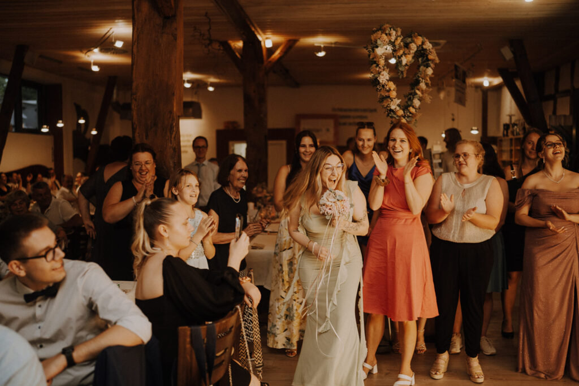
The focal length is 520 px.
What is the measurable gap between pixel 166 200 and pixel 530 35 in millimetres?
8075

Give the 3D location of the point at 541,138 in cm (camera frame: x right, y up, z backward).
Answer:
(190, 41, -388)

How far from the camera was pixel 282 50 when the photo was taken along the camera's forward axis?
351 inches

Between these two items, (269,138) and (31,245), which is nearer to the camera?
(31,245)

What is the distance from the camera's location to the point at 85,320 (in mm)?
2043

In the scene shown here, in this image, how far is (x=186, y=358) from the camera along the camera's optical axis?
201cm

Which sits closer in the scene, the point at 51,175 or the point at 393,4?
the point at 393,4

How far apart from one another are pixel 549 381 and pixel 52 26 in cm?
811

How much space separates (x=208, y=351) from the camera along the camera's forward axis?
2.04 meters

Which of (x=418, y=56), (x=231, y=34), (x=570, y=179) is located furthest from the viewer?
(x=231, y=34)

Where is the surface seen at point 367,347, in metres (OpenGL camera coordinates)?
(0.59, -1.18, -3.94)

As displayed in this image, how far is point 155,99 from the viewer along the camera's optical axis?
13.4 ft

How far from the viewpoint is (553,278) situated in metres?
3.82

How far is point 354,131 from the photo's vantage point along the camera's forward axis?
15070 mm

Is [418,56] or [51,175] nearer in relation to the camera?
[418,56]

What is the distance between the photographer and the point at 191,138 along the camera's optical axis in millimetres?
15531

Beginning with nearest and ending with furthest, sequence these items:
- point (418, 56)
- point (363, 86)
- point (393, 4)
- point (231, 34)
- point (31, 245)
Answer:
point (31, 245) → point (418, 56) → point (393, 4) → point (231, 34) → point (363, 86)

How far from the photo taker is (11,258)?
1.91m

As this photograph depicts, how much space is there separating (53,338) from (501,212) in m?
3.10

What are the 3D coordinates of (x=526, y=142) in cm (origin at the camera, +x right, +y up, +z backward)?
(218, 46, -473)

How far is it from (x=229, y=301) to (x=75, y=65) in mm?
10941

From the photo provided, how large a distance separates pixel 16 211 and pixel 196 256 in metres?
2.81

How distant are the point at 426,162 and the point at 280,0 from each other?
3.78m
